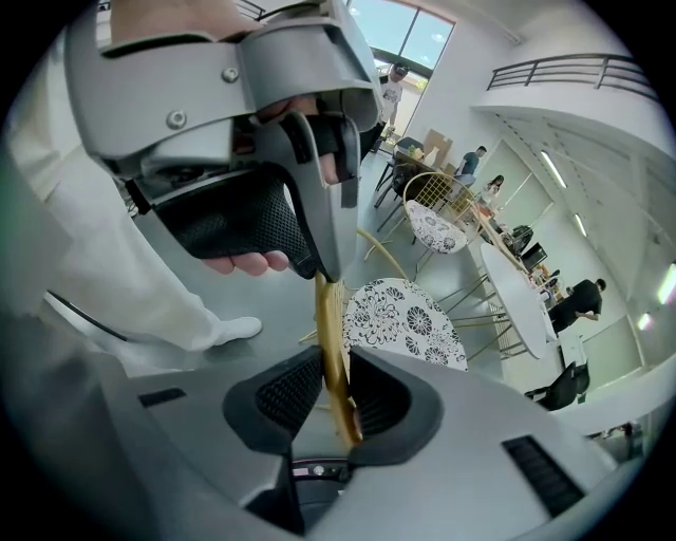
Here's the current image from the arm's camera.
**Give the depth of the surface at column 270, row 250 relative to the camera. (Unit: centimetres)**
Roughly 12.9 cm.

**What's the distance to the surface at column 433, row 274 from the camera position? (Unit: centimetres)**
That's 139.7 cm.

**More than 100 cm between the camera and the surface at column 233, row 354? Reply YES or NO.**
NO

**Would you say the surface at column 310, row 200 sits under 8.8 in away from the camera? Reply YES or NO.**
YES

